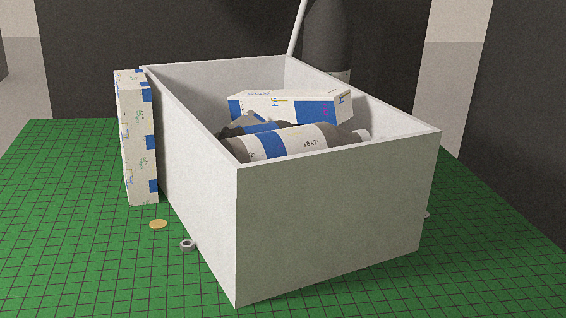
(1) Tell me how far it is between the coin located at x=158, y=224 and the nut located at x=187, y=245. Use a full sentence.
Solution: The distance of the coin located at x=158, y=224 from the nut located at x=187, y=245 is about 0.074 m.
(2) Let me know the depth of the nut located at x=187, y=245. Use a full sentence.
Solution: The depth of the nut located at x=187, y=245 is 0.617 m.
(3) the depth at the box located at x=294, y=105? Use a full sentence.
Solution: Seen from the camera, the box located at x=294, y=105 lies at a depth of 0.672 m.
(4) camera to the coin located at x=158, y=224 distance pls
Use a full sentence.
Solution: The range from the camera to the coin located at x=158, y=224 is 0.668 m.
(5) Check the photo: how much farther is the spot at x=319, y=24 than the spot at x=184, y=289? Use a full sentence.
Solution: The depth gap between the spot at x=184, y=289 and the farther spot at x=319, y=24 is 0.250 m.
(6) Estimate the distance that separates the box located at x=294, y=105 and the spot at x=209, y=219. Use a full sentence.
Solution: The vector from the box located at x=294, y=105 to the spot at x=209, y=219 has a length of 0.206 m.
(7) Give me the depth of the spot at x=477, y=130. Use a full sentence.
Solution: The spot at x=477, y=130 sits 1.147 m from the camera.
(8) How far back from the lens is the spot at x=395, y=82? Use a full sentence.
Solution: The camera is separated from the spot at x=395, y=82 by 2.028 m.
